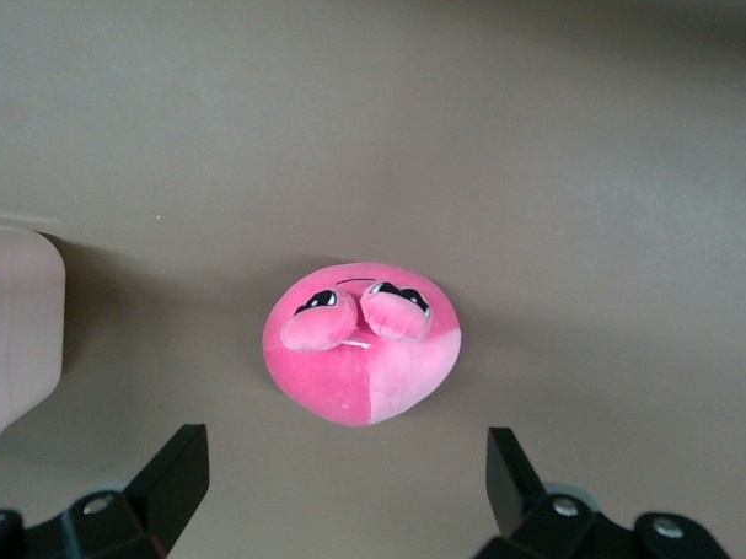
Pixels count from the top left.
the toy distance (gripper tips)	8.5 inches.
